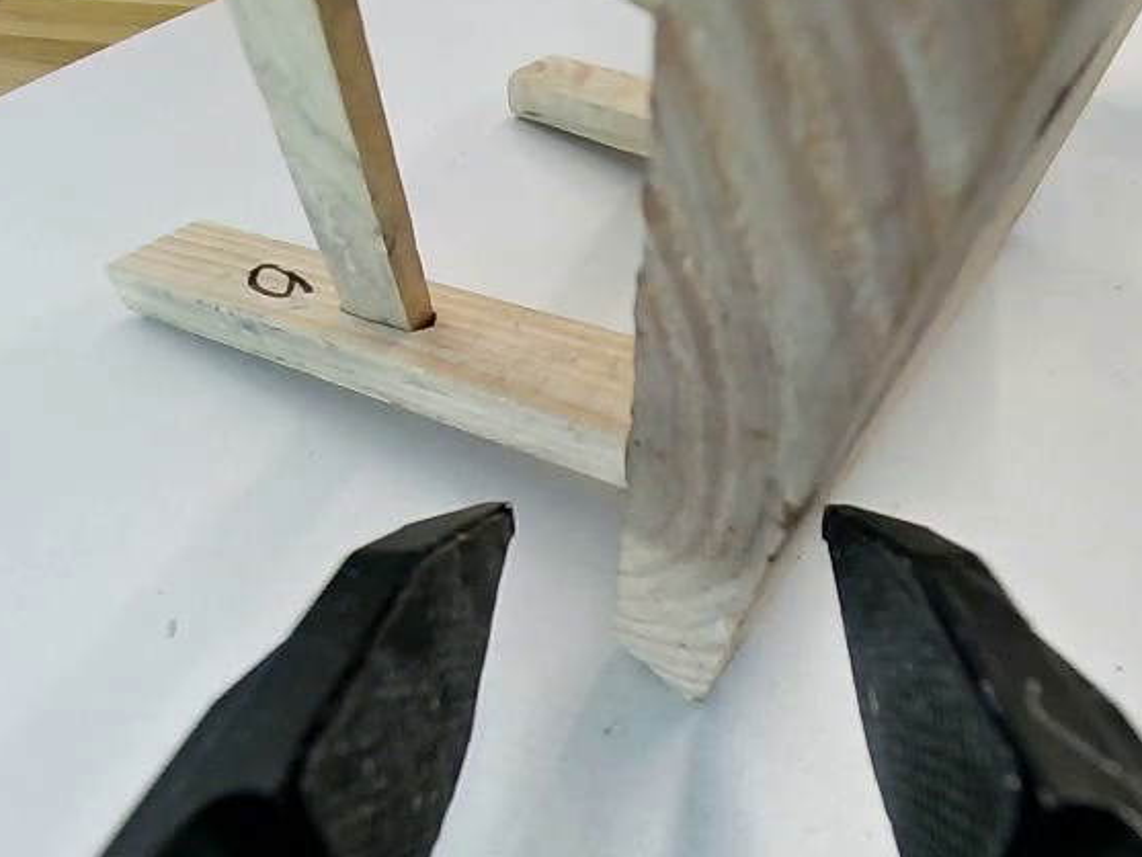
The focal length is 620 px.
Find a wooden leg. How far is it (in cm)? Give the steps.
Position in the image: (376, 234)
Opposite edges: (277, 133), (383, 107)
Apparent span = sqrt((383 - 277)**2 + (133 - 107)**2) = 109 px
Physical span ~ 2.4 cm
Distance = focal length * physical span / apparent span = 620 * 2.4 / 109 = 13.7 cm
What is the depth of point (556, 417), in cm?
14.4
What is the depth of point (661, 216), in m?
0.074
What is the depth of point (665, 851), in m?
0.116
